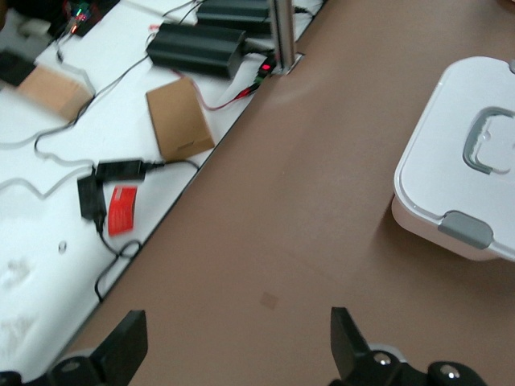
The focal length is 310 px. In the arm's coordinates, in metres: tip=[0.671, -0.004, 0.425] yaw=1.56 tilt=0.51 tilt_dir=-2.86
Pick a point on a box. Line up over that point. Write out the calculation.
Box: at (455, 173)
Spot straight below the gripper: (295, 321)
Gap right in the image: about 0.262 m
Gap up in the image: about 0.202 m
Image right, in the arm's axes = (cos(yaw), sin(yaw)) = (cos(1.56), sin(1.56)) = (0.011, 1.000)
Image up, in the arm's axes = (-sin(yaw), cos(yaw)) = (-1.000, 0.011)
Move = gap right * image right + gap up * image up = 0.262 * (0.011, 1.000) + 0.202 * (-1.000, 0.011) = (-0.199, 0.264) m
Goal = tip + move = (0.671, -0.004) + (-0.199, 0.264) = (0.472, 0.260) m
Distance to move = sqrt((-0.199)^2 + 0.264^2) = 0.331 m
Lined up already (within 0.02 m)? 0.331 >= 0.02, so no
